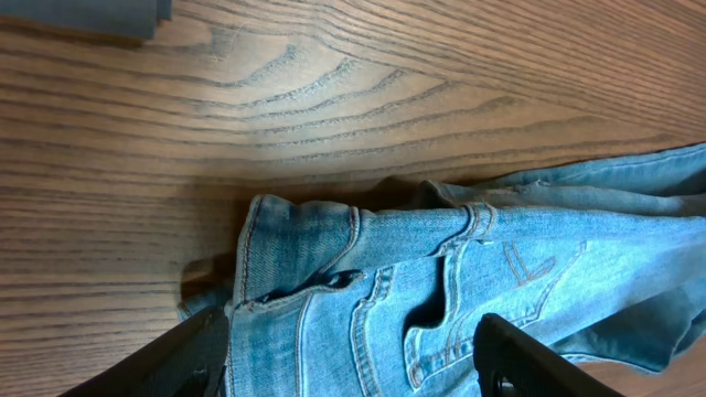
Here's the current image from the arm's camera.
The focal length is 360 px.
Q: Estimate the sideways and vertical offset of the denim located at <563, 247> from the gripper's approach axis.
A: Shift 15 cm right and 7 cm down.
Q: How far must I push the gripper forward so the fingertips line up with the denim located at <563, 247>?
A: 14 cm along the approach axis.
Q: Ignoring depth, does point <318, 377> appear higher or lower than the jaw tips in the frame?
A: Point <318, 377> is lower in the frame.
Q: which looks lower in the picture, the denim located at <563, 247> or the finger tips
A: In the picture, the finger tips appear lower than the denim located at <563, 247>.
